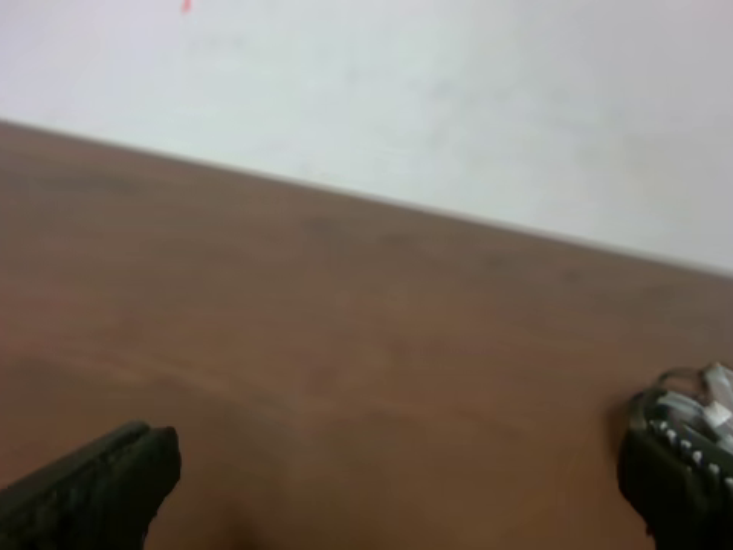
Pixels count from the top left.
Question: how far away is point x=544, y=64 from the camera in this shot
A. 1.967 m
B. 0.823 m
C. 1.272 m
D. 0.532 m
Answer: D.

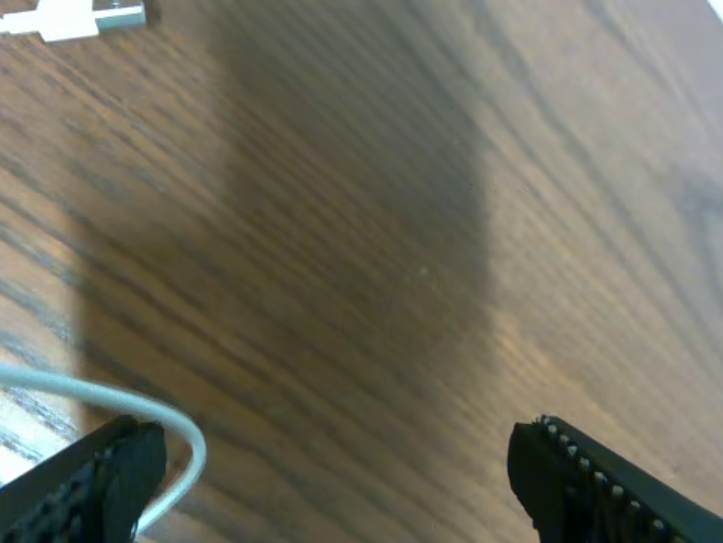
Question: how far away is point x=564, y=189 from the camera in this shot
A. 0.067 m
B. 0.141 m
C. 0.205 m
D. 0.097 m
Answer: C.

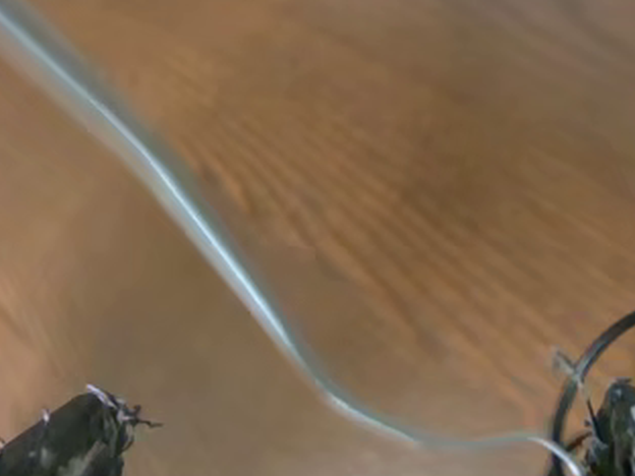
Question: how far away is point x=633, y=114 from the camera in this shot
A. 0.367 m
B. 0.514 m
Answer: A.

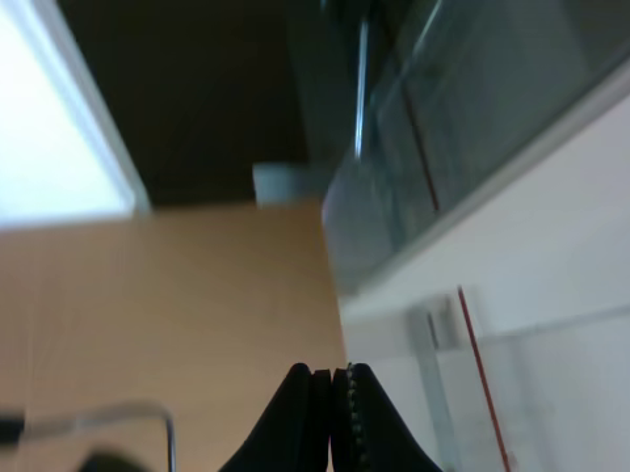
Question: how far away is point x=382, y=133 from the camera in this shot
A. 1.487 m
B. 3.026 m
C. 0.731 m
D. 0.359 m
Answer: B.

